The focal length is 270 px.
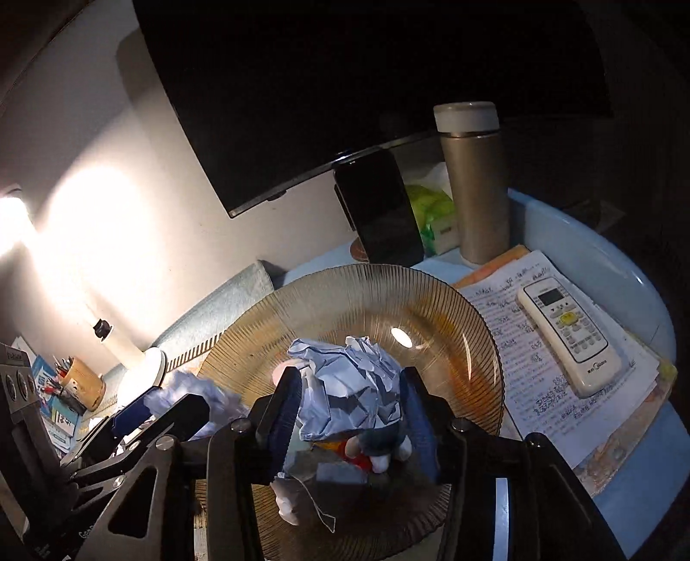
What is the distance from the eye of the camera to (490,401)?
0.503ft

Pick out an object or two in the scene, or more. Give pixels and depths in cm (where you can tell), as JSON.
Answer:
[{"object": "crumpled paper ball", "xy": [349, 384], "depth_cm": 10.5}, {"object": "remote", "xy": [569, 332], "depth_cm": 17.3}, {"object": "metal flask", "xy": [475, 186], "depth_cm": 24.6}, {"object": "phone", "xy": [380, 212], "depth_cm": 31.9}, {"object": "ribbed amber glass bowl", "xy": [453, 311]}]

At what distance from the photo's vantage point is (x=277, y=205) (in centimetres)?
40.0

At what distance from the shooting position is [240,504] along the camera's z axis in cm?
4.6

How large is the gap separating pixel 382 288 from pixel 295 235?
9.00 inches

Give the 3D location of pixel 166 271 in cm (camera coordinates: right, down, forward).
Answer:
(-33.2, -6.3, 40.0)

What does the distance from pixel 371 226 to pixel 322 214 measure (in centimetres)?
13.8

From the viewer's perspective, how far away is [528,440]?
0.064 metres

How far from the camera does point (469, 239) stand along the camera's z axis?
30.2 centimetres

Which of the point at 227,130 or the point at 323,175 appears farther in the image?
the point at 323,175

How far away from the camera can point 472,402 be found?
0.178 meters

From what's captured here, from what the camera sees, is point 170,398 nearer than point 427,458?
No

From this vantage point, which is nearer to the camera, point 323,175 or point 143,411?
point 143,411

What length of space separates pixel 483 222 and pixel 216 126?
1.075ft

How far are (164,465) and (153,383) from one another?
0.430 m

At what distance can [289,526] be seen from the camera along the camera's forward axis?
0.143 m

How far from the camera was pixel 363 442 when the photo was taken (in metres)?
0.179

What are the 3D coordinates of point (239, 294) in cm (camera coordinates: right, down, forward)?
(-19.3, -2.1, 44.8)
